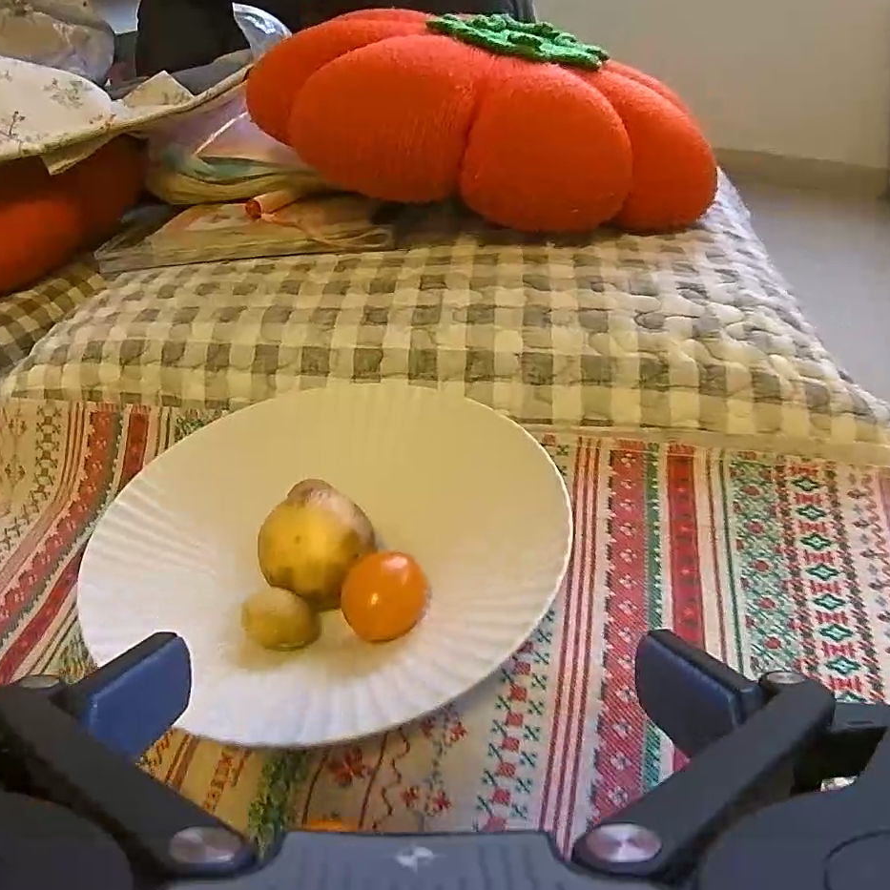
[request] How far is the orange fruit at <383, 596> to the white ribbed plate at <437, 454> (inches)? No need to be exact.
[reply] Straight line: 4 in.
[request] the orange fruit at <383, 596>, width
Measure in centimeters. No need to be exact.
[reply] It measures about 4 cm.
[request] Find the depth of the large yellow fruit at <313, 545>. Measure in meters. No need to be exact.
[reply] Somewhere near 0.29 m.
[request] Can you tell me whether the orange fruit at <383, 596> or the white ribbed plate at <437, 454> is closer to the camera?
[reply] The orange fruit sits closer.
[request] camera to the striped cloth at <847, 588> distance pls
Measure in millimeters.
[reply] 286 mm or so.
